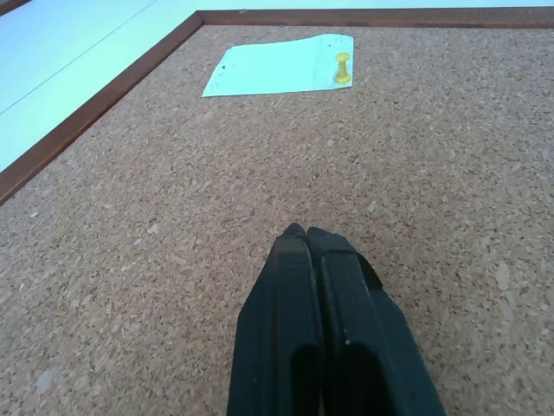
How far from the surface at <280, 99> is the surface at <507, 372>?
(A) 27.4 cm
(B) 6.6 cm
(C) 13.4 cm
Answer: C
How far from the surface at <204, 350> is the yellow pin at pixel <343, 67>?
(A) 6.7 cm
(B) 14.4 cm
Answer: B
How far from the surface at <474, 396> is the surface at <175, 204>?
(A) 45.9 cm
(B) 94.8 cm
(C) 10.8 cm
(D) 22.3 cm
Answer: C
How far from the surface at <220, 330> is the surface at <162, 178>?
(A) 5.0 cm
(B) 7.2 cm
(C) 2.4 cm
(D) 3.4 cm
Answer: B
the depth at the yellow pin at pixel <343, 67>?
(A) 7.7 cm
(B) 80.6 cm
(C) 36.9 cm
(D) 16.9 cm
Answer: D
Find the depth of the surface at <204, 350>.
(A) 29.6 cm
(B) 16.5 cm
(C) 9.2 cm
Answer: C
